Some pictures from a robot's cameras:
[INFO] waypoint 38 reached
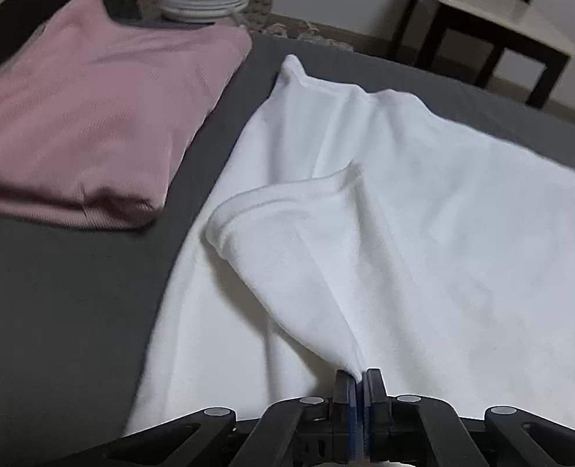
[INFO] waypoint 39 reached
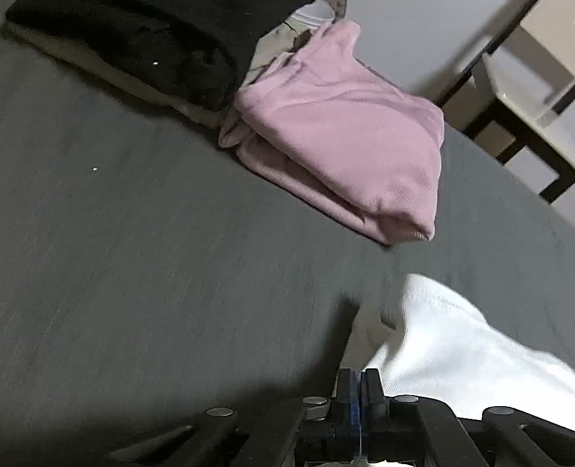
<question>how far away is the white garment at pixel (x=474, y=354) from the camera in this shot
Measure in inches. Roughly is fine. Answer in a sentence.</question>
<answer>It's roughly 6 in from the lens.</answer>
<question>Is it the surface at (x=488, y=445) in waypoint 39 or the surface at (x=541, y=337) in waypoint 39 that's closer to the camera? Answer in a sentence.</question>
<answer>The surface at (x=488, y=445) in waypoint 39 is nearer.</answer>
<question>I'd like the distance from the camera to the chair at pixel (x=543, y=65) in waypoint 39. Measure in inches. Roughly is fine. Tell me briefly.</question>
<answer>Roughly 48 in from the viewpoint.</answer>
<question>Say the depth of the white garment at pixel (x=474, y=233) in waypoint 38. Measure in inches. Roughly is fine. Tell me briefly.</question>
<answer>Somewhere near 9 in.</answer>
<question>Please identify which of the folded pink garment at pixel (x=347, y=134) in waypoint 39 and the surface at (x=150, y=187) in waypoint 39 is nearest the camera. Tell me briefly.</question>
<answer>Looks like the surface at (x=150, y=187) in waypoint 39.</answer>
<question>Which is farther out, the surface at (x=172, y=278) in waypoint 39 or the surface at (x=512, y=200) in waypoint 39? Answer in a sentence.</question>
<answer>The more distant is the surface at (x=512, y=200) in waypoint 39.</answer>
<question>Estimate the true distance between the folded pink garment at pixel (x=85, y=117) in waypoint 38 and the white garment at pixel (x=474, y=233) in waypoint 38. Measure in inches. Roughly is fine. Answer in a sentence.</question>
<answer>I get 8 in.</answer>
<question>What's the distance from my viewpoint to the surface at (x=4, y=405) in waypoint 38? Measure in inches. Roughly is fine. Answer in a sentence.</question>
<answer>The surface at (x=4, y=405) in waypoint 38 sits about 5 in away.</answer>
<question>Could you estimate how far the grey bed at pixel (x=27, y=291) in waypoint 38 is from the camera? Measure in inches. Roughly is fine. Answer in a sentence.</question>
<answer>That's 7 in.</answer>
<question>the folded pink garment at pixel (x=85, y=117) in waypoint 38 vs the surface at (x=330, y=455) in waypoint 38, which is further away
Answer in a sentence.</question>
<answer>The folded pink garment at pixel (x=85, y=117) in waypoint 38 is deeper.</answer>
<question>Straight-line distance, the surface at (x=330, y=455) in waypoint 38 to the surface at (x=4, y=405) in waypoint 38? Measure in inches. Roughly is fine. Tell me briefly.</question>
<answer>Best guess: 5 in.</answer>
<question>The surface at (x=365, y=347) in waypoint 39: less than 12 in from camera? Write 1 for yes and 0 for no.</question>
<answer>1</answer>
